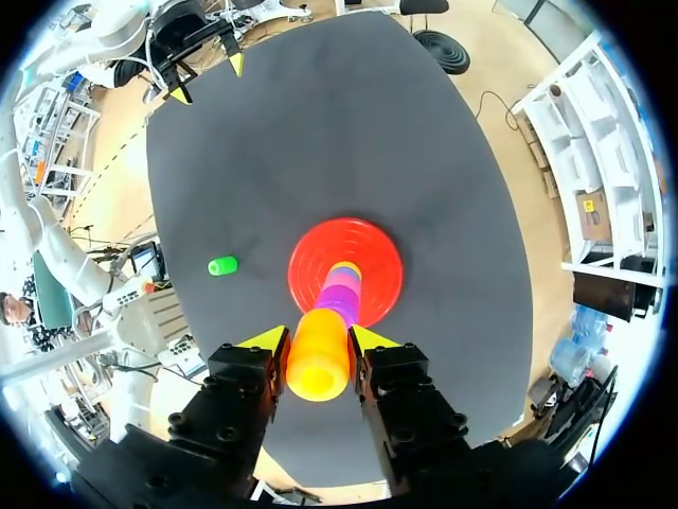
Guess how far point 343,97 is from the lens.
A) 15.1 cm B) 7.0 cm C) 32.6 cm D) 3.2 cm
Answer:
C)
Along the viewing direction, how far away is point 307,276?
A) 70.0 cm B) 6.9 cm C) 32.3 cm D) 14.9 cm
Answer:
C)
camera to point 216,345 longer than camera to point 363,143?
A) No B) Yes
Answer:
B)
Tell me the distance from the viewpoint to point 180,188.
A) 141.6 cm B) 37.6 cm C) 73.0 cm
Answer:
B)
Roughly how far is point 180,188 from point 363,143 in the actual scene?
A) 36.3 cm B) 72.3 cm
Answer:
A)
Tell me the distance from the viewpoint to point 503,213.
A) 16.1 cm B) 8.8 cm C) 29.4 cm D) 4.8 cm
Answer:
C)
Checking: how far is point 242,223 from my camera right now?
A) 20.0 cm B) 11.1 cm C) 35.9 cm D) 64.4 cm
Answer:
C)
Please estimate how far point 216,345 lies from point 242,223.
A) 24.8 cm B) 13.0 cm C) 6.8 cm
Answer:
A)
